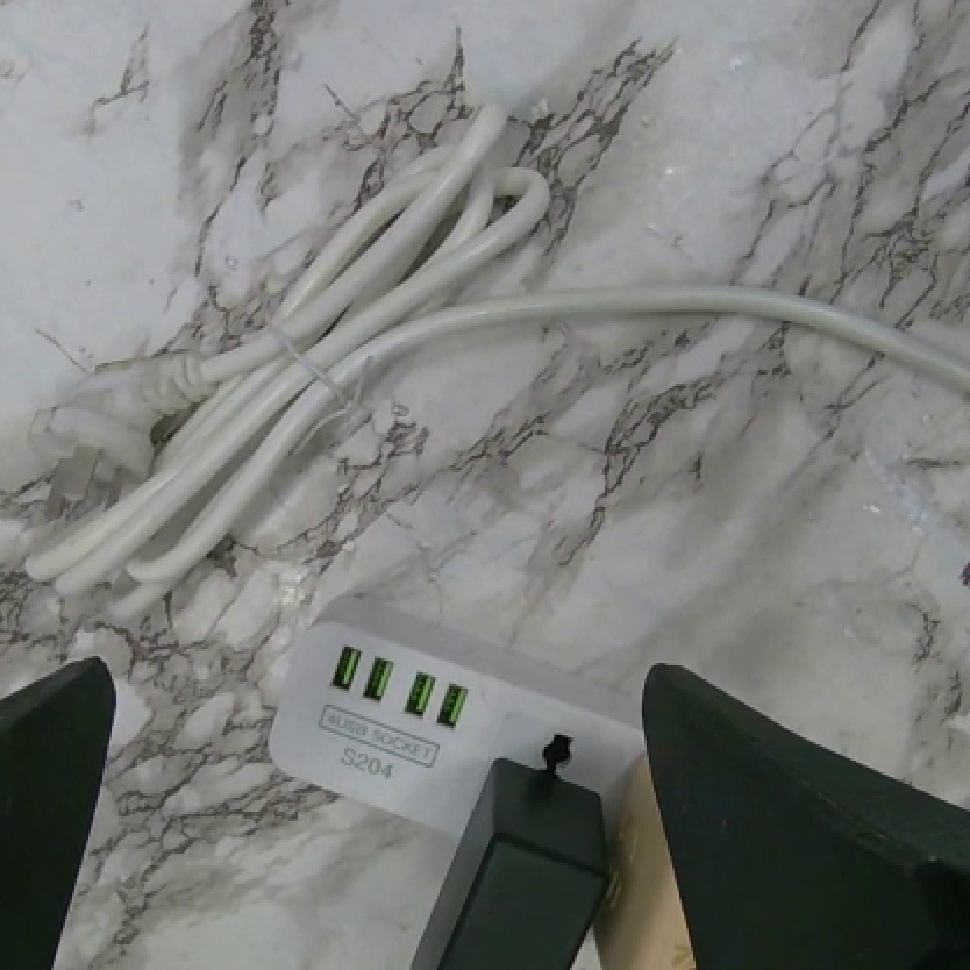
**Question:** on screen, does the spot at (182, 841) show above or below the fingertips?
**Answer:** Below

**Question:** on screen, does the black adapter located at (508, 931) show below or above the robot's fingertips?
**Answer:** Below

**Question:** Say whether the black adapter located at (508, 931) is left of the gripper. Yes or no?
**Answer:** No

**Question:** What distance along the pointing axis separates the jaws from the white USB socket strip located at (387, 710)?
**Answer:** 5.3 centimetres

